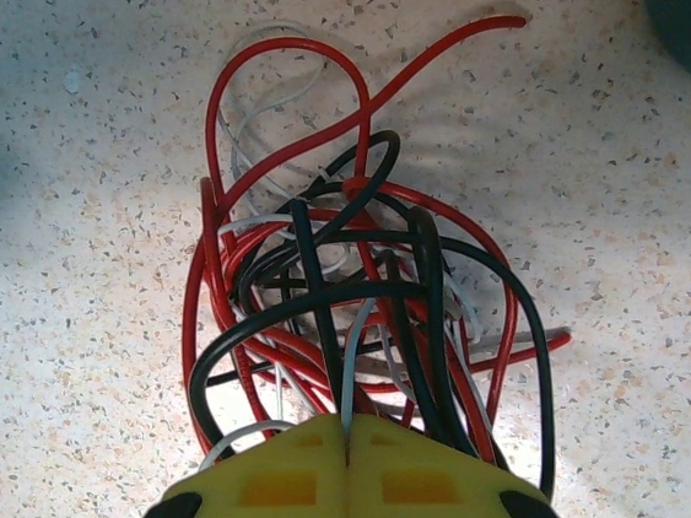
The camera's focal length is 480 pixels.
I'd like the distance from the camera to pixel (71, 494). [cm] Answer: 20.6
What's the distance from my viewpoint to pixel (586, 135) (cm)? Answer: 14.8
If I'm looking through this camera, how far away is pixel (66, 145) (cm)? Answer: 18.2
Say how far pixel (66, 145) is from pixel (71, 494). [cm] Answer: 14.9
How far off is pixel (647, 236) from whoever took this picture (cm)? Answer: 14.9
